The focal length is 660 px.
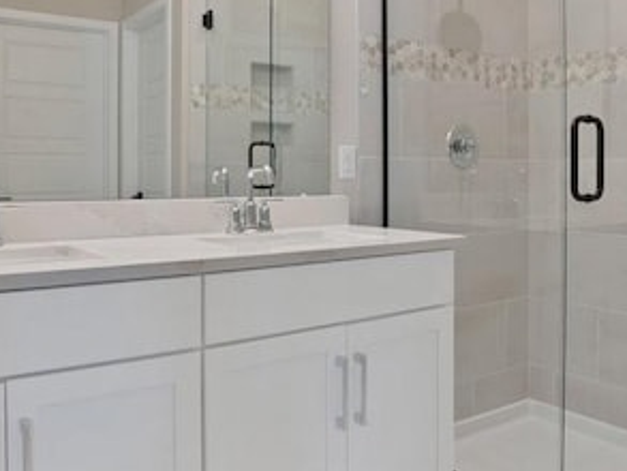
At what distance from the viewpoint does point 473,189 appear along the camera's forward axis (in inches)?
97.8

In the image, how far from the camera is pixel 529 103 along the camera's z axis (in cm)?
251

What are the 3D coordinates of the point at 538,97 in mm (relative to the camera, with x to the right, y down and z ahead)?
(867, -537, 2493)

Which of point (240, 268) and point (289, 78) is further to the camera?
point (289, 78)

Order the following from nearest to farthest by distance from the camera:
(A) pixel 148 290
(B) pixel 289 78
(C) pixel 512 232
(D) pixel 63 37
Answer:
(A) pixel 148 290
(D) pixel 63 37
(B) pixel 289 78
(C) pixel 512 232

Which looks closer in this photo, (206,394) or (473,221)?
(206,394)

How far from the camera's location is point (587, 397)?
263cm

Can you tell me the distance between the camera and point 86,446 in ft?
4.15

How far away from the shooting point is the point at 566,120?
7.81 ft

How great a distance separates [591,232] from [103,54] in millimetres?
1870

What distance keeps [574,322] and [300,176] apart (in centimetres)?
128

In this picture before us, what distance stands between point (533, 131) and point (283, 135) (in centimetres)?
103

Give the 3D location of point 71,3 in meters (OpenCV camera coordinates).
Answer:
(-0.64, -0.62, 1.71)

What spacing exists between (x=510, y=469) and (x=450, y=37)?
154cm

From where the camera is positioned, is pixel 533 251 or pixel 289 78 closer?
pixel 289 78

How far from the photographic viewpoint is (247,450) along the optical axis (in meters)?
1.46

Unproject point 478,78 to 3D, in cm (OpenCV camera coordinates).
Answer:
(63, -60, 246)

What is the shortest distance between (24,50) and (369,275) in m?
1.04

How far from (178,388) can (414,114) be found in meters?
1.42

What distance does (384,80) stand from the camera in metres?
2.35

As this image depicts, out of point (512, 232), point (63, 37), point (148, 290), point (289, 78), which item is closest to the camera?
point (148, 290)

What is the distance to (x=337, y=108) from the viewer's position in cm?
225

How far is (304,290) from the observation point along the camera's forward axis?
1528 millimetres
